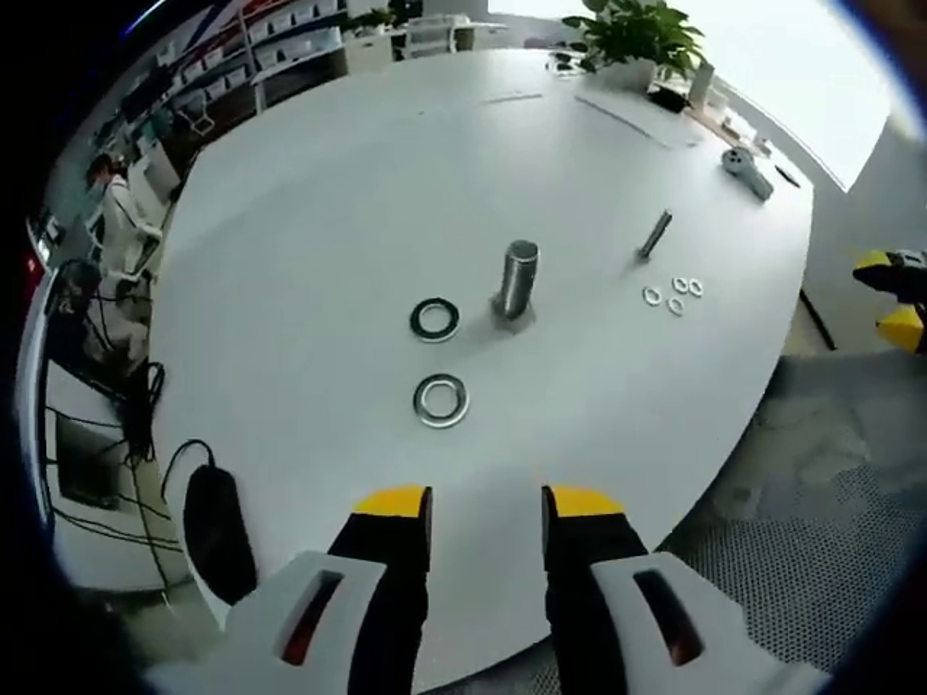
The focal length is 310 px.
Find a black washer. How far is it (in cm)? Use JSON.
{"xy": [432, 336], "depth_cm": 21.4}
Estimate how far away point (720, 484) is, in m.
0.171
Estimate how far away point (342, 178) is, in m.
0.302
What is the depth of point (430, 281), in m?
0.235
